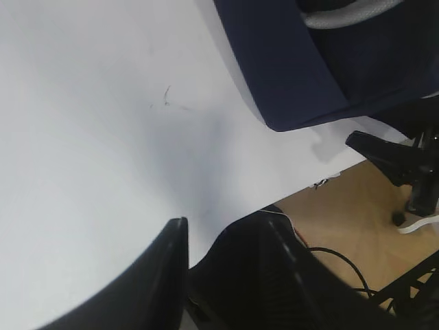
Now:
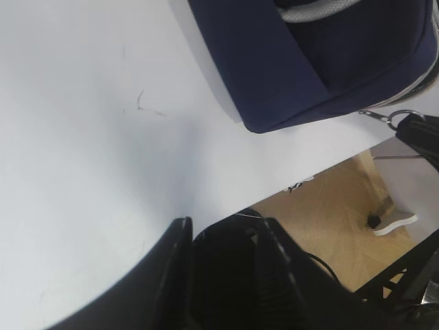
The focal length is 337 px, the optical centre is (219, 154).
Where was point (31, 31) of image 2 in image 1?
[62, 28]
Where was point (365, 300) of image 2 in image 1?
[390, 298]
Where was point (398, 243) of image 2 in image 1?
[424, 242]
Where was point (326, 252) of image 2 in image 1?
[348, 249]
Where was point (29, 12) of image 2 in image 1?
[60, 9]
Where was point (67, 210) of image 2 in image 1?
[96, 203]
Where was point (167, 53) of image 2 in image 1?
[193, 48]
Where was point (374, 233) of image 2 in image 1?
[399, 231]
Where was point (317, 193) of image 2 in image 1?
[340, 189]
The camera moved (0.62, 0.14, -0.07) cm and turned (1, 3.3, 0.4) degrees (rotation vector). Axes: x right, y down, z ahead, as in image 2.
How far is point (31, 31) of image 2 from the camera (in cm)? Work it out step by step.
In image 1: (62, 28)
Lens distortion: small
Corrected for the turn = (62, 28) rotated by (-1, -3.3, -0.4) degrees = (38, 32)
Parallax in x = 38 − 31 = 7 px, too small to triangulate
Depth ≈ 32.0 cm
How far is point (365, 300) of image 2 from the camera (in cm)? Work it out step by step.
In image 1: (390, 298)
Lens distortion: small
Corrected for the turn = (390, 298) rotated by (-1, -3.3, -0.4) degrees = (368, 300)
Parallax in x = 368 − 365 = 3 px, too small to triangulate
Depth ≈ 57.4 cm
